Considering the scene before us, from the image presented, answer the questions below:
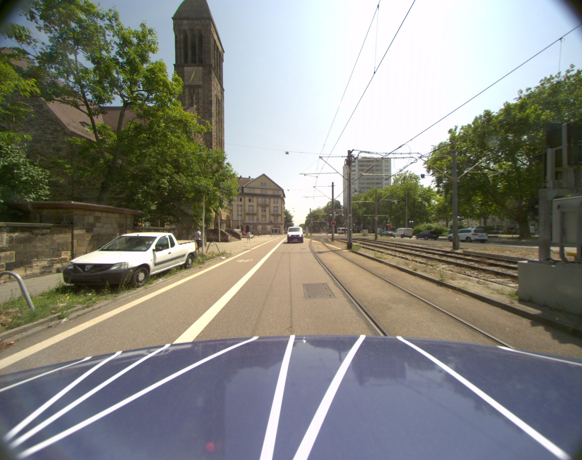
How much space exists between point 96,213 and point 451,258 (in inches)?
709

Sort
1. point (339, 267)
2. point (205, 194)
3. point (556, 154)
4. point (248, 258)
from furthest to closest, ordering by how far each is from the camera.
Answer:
1. point (248, 258)
2. point (205, 194)
3. point (339, 267)
4. point (556, 154)

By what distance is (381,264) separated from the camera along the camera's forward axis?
28.9ft

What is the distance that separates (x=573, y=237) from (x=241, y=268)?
9287 millimetres

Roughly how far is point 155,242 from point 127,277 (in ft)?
5.64

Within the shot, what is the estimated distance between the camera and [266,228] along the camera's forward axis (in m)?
76.4

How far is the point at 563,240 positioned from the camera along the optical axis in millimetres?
3260

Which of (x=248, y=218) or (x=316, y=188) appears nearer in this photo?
(x=316, y=188)

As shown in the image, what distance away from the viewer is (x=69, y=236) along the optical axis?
7.94 meters

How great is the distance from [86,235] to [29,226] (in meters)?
1.69

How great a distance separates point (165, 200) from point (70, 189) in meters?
11.8

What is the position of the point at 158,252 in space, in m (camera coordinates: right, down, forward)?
(-4.21, 0.73, 6.61)

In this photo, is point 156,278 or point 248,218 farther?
point 248,218

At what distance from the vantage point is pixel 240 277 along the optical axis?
760 centimetres

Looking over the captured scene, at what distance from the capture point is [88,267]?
17.7ft

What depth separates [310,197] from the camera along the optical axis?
27.0 m

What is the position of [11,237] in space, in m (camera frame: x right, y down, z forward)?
(-8.39, 0.23, 6.31)

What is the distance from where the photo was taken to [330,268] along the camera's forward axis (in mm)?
8585

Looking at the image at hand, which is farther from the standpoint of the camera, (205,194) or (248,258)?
(248,258)

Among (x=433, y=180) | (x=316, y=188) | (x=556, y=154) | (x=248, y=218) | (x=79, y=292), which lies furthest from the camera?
(x=248, y=218)

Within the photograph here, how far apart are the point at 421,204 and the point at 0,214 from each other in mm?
87281

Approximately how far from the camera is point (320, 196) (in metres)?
26.9

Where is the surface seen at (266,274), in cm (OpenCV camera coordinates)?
(-93, 170, 789)
